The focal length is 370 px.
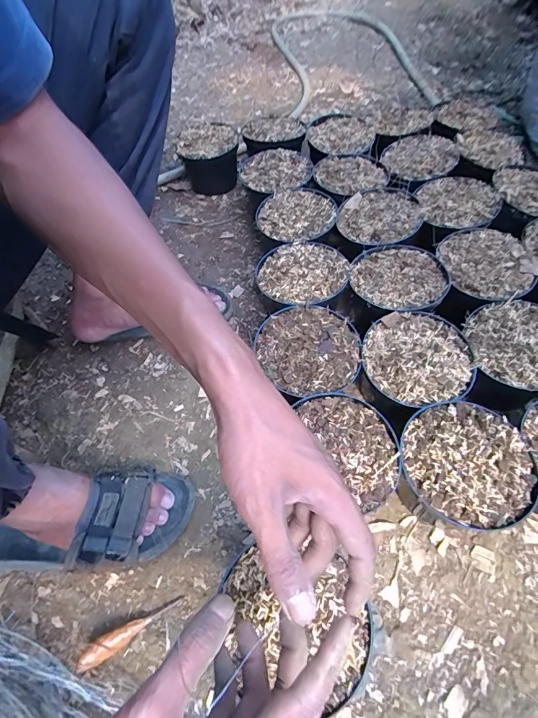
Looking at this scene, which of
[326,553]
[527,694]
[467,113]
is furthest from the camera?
[467,113]

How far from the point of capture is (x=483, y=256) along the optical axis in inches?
23.17

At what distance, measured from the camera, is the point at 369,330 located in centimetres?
51.9

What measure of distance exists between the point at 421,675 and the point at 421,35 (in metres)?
1.791

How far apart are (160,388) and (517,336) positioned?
1.748ft

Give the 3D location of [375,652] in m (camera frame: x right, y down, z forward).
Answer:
(0.117, 0.324, 0.405)

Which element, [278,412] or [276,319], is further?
[276,319]

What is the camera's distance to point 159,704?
0.183m

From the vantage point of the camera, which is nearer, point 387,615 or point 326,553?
point 326,553

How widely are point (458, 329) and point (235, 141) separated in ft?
2.147

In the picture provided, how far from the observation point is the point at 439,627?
424 millimetres

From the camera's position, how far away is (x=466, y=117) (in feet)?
2.577

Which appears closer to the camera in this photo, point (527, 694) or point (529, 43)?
point (527, 694)

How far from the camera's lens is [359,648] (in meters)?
0.334

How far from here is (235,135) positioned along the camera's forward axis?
846 millimetres

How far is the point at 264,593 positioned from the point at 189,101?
4.364ft

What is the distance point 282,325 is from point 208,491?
0.258m

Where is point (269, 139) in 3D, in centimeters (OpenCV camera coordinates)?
(0.2, -47.8, 80.2)

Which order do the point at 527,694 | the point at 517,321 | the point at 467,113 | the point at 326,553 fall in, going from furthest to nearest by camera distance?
the point at 467,113, the point at 517,321, the point at 527,694, the point at 326,553

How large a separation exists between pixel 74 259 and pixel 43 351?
45.0cm

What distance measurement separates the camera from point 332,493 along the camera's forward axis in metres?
0.224

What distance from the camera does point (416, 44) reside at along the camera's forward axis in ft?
4.250

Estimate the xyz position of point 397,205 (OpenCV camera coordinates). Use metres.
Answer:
(0.229, -0.274, 0.655)
